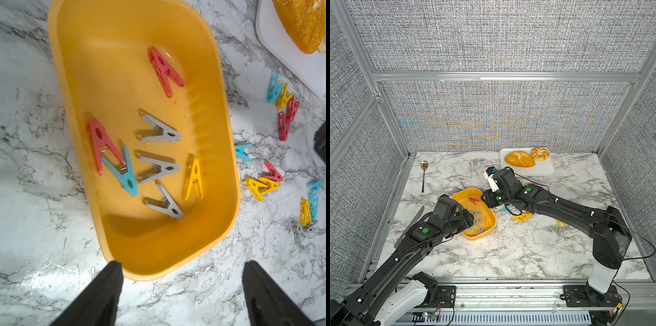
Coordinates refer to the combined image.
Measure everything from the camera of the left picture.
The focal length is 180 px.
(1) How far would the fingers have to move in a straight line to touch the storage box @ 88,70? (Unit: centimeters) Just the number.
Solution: 19.6
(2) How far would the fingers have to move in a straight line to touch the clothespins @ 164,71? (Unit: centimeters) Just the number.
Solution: 20.7
